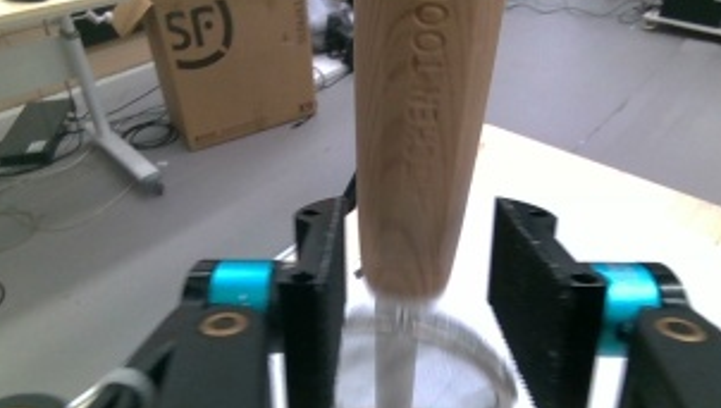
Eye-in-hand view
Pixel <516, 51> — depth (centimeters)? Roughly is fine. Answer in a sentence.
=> The z-distance from the camera to pixel <516, 51> is 273cm.
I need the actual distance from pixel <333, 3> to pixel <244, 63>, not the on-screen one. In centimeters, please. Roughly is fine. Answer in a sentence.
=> A string stretched from pixel <333, 3> to pixel <244, 63> would measure 92cm.
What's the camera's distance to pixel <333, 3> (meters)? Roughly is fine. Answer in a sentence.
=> The range from the camera to pixel <333, 3> is 2.54m.
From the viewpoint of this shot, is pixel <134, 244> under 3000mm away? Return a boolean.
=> true
